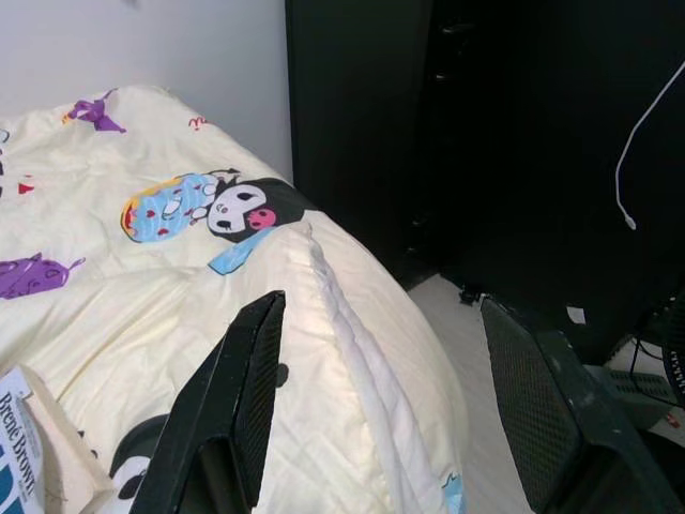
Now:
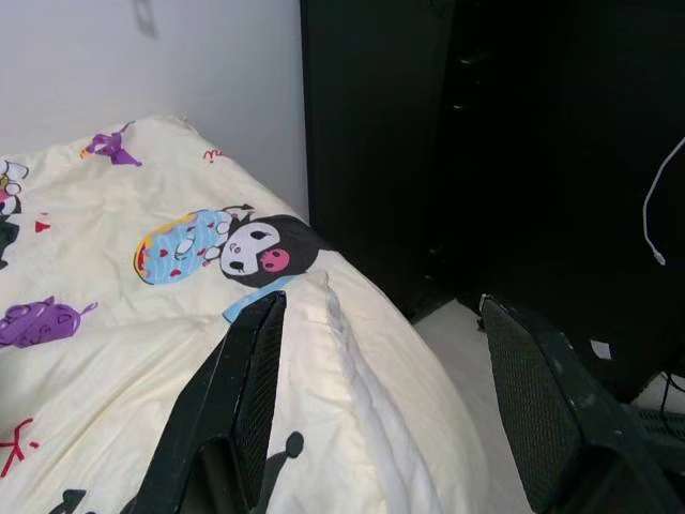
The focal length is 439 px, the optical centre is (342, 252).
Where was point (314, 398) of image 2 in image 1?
[299, 334]
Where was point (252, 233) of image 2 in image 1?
[238, 195]
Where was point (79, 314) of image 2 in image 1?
[67, 269]
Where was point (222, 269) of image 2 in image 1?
[209, 227]
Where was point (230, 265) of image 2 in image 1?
[217, 223]
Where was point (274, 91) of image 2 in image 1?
[259, 63]
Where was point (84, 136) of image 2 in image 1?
[65, 103]
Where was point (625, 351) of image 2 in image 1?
[599, 316]
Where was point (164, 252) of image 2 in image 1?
[151, 212]
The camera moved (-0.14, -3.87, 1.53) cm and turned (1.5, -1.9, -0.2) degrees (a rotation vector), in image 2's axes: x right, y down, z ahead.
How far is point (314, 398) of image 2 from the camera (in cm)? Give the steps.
Match in image 1: (299, 334)
Lens distortion: small
Corrected for the turn = (299, 334) rotated by (-1.5, 1.9, 0.2) degrees = (313, 346)
Shift in y = 346 − 398 = -52 px
Pixels from centre = 346 − 252 = 94 px
Depth = (focal length × move down − pixels from centre × move ahead) / shift = (439 × (-3.87) − 94 × 1.53) / (-52) = (-1698.93 − 143.82) / (-52) = -1842.75 / (-52) = 35.4 cm
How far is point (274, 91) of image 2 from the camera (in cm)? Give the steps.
Match in image 1: (259, 63)
Lens distortion: small
Corrected for the turn = (259, 63) rotated by (-1.5, 1.9, 0.2) degrees = (275, 77)
Shift in y = 77 − 91 = -14 px
Pixels from centre = 77 − 252 = -175 px
Depth = (focal length × move down − pixels from centre × move ahead) / shift = (439 × (-3.87) − (-175) × 1.53) / (-14) = (-1698.93 − (-267.75)) / (-14) = -1431.18 / (-14) = 102.2 cm
